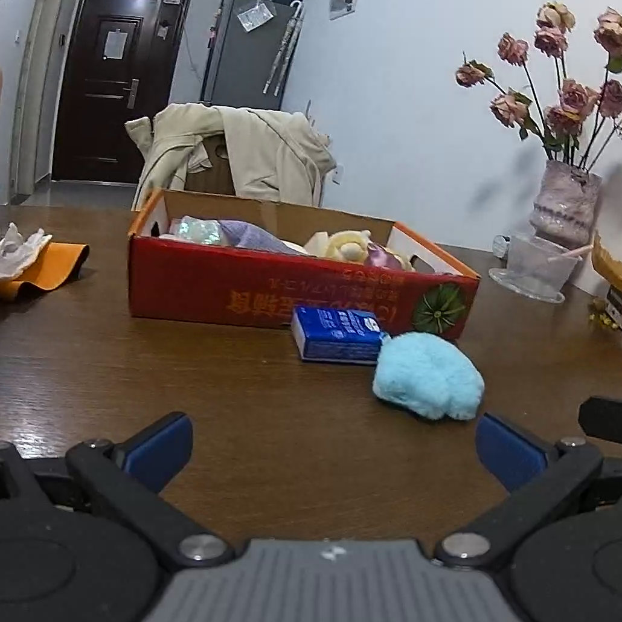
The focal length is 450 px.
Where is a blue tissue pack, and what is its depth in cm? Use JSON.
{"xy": [326, 334], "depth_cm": 35.6}
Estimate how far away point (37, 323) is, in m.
0.307
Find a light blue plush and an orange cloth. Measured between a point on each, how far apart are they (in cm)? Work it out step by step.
Light blue plush: at (423, 375), depth: about 31.4 cm
Orange cloth: at (58, 263), depth: about 38.6 cm
Gap in the image plane: about 35.0 cm
Depth gap = 38.6 - 31.4 = 7.2 cm
Distance = sqrt(gap in the image plane^2 + depth gap^2) = sqrt(35.0^2 + 7.2^2) = 35.7 cm
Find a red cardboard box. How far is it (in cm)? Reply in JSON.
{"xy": [188, 282], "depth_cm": 35.6}
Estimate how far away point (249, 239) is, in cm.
40.8
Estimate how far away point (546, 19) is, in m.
0.663
